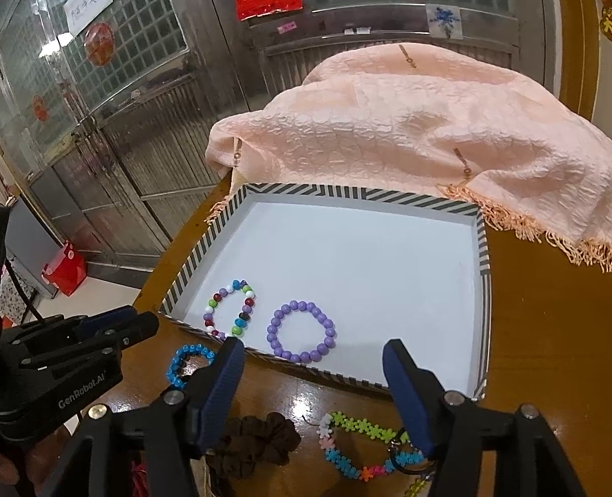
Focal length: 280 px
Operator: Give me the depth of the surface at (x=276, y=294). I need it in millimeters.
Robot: Depth: 299 mm.
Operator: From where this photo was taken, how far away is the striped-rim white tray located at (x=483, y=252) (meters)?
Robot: Approximately 0.243 m.
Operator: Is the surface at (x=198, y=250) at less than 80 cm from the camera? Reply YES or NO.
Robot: YES
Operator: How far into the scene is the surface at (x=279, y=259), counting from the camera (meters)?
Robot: Its depth is about 0.332 m.
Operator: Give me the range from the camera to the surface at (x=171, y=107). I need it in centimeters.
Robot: It's about 75.0 cm away.
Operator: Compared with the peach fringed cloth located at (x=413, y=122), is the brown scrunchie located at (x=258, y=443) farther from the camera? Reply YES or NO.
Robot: NO
